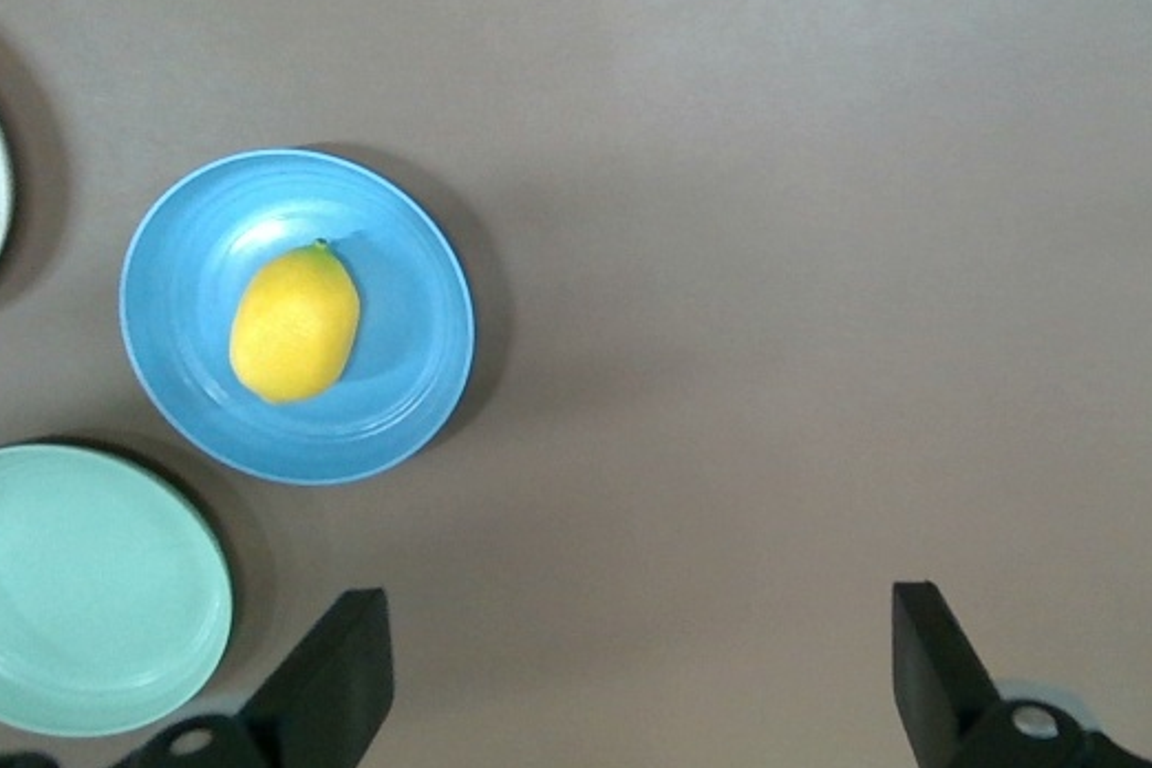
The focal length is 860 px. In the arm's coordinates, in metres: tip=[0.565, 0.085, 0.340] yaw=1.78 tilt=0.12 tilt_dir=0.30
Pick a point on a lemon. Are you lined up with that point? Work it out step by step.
Lemon: at (301, 310)
Going straight down, the gripper lands at: (669, 249)
Error right in the picture ≈ -0.201 m
Error up in the picture ≈ -0.021 m
Picture right, in the arm's axes = (cos(yaw), sin(yaw)) = (cos(1.78), sin(1.78)) = (-0.208, 0.978)
Picture up, in the arm's axes = (-sin(yaw), cos(yaw)) = (-0.978, -0.208)
Move = error right * picture right + error up * picture up = -0.201 * (-0.208, 0.978) + (-0.021) * (-0.978, -0.208) = (0.062, -0.192) m
Goal = tip + move = (0.565, 0.085) + (0.062, -0.192) = (0.627, -0.107) m
Distance to move = sqrt(0.062^2 + (-0.192)^2) = 0.202 m
Lined up (within 0.02 m)? 0.202 >= 0.02, so no
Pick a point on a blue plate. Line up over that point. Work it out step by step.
Blue plate: at (250, 206)
Going straight down, the gripper lands at: (669, 249)
Error right in the picture ≈ -0.242 m
Error up in the picture ≈ 0.032 m
Picture right, in the arm's axes = (cos(yaw), sin(yaw)) = (cos(1.78), sin(1.78)) = (-0.208, 0.978)
Picture up, in the arm's axes = (-sin(yaw), cos(yaw)) = (-0.978, -0.208)
Move = error right * picture right + error up * picture up = -0.242 * (-0.208, 0.978) + 0.032 * (-0.978, -0.208) = (0.019, -0.243) m
Goal = tip + move = (0.565, 0.085) + (0.019, -0.243) = (0.584, -0.158) m
Distance to move = sqrt(0.019^2 + (-0.243)^2) = 0.244 m
Already lined up (within 0.02 m)? 0.244 >= 0.02, so no
